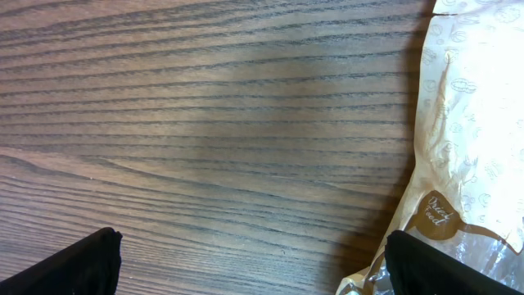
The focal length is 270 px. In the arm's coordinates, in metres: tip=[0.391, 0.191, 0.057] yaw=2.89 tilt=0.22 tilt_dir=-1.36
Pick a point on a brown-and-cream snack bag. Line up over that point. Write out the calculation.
Brown-and-cream snack bag: pixel (461, 209)
Spot straight below the gripper: (270, 180)
Gap right in the image ≈ 0.081 m
Gap up in the image ≈ 0.005 m (measured in the arm's xy plane; from this camera angle, the point appears below the landing spot)
Image right, in the arm's axes = (cos(yaw), sin(yaw)) = (cos(2.89), sin(2.89)) = (-0.969, 0.249)
Image up, in the arm's axes = (-sin(yaw), cos(yaw)) = (-0.249, -0.969)
Move = gap right × image right + gap up × image up = 0.081 × (-0.969, 0.249) + 0.005 × (-0.249, -0.969) = (-0.080, 0.015) m
New position = tip + move = (0.391, 0.191) + (-0.080, 0.015) = (0.311, 0.206) m
Distance to move = √((-0.080)² + 0.015²) = 0.081 m
Lined up before the move (within 0.02 m)? 0.081 ≥ 0.02, so no
